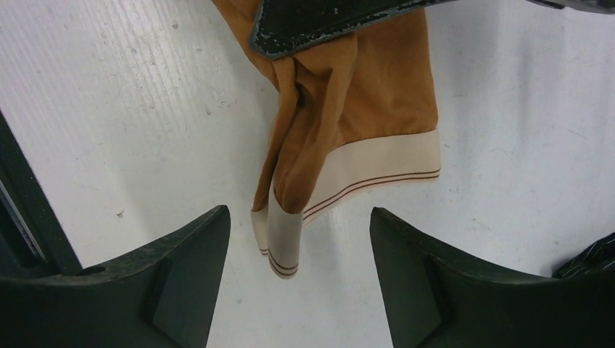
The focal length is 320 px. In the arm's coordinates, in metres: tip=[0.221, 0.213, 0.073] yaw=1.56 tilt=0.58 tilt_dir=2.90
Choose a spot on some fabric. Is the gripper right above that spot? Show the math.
Fabric: pixel (353, 137)
Where the gripper would land: (298, 212)
Offset right in the picture ≈ 0.048 m
Offset up in the picture ≈ 0.022 m
Picture right, in the arm's axes = (cos(yaw), sin(yaw)) = (cos(1.56), sin(1.56)) = (0.011, 1.000)
Picture up, in the arm's axes = (-sin(yaw), cos(yaw)) = (-1.000, 0.011)
Move = offset right × picture right + offset up × picture up = 0.048 × (0.011, 1.000) + 0.022 × (-1.000, 0.011) = (-0.021, 0.048) m
Target = tip + move = (0.221, 0.213) + (-0.021, 0.048) = (0.200, 0.261) m
Distance to move = √((-0.021)² + 0.048²) = 0.052 m
Lined up (within 0.02 m)? 0.052 ≥ 0.02, so no
